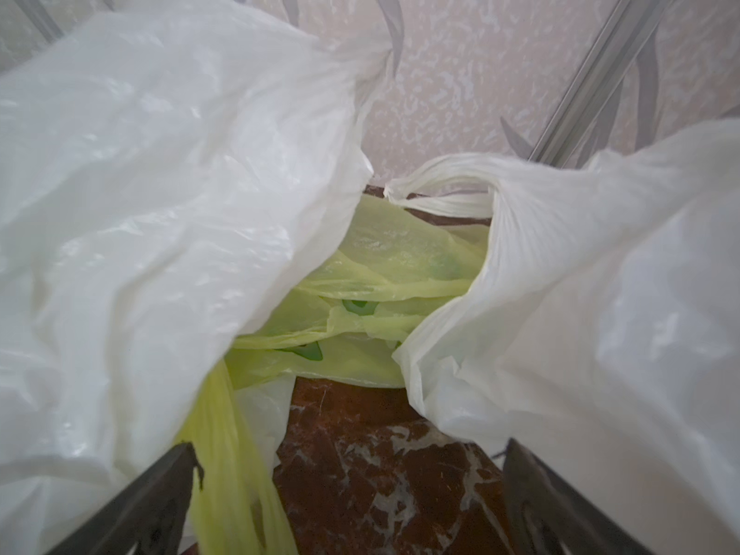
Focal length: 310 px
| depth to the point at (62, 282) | 89mm. |
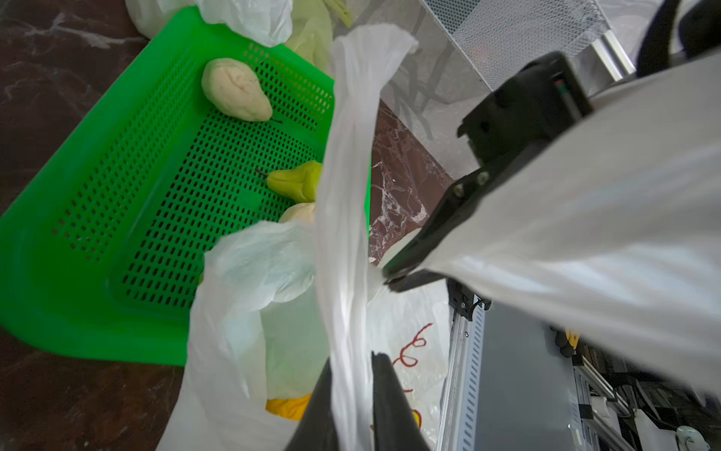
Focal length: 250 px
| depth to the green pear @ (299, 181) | 343mm. |
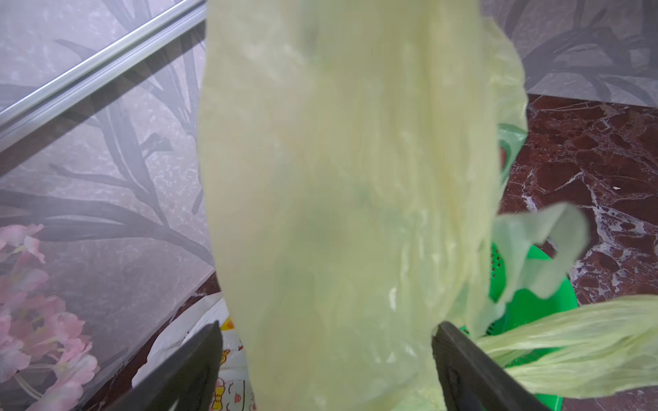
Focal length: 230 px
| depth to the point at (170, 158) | 441mm. |
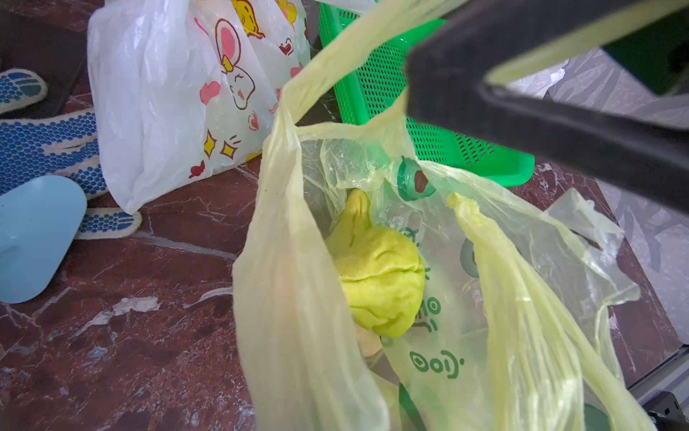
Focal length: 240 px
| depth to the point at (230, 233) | 252mm. |
